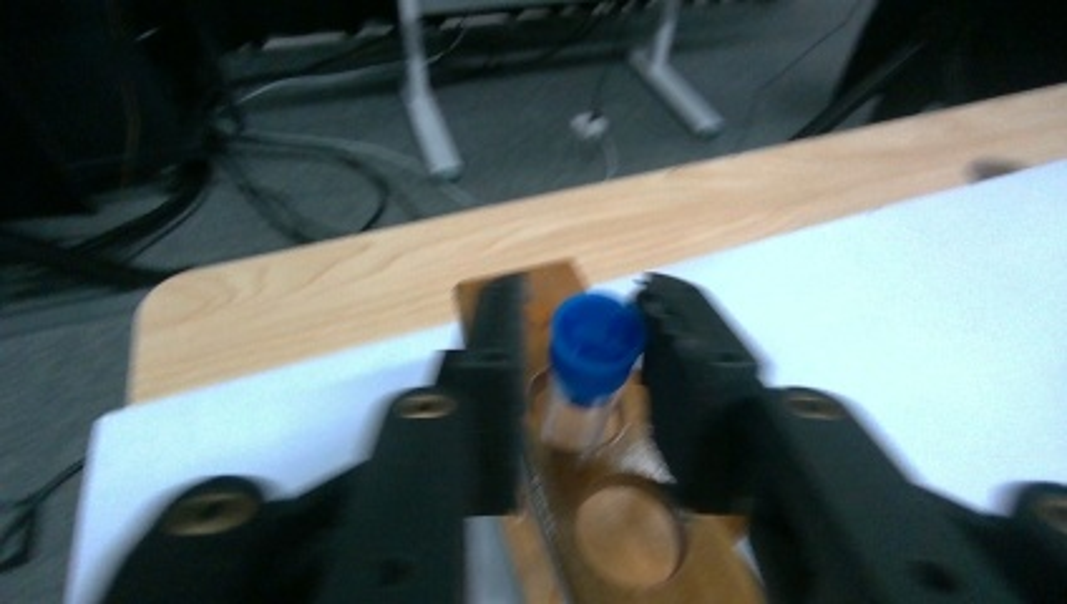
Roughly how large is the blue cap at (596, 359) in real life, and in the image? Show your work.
True span ~ 1.8 cm
Endpoints: (596, 295), (596, 403)
Span in pixels = 403 - 295 = 108 px
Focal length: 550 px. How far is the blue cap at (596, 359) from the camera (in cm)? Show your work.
Distance = focal length * true span / span in pixels = 550 * 1.8 / 108 = 9.2 cm
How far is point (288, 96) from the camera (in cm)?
157.6
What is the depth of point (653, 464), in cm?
9.7
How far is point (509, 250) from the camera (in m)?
0.313
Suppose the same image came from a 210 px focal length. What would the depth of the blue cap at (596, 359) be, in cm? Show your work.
Distance = focal length * true span / span in pixels = 210 * 1.8 / 108 = 3.5 cm
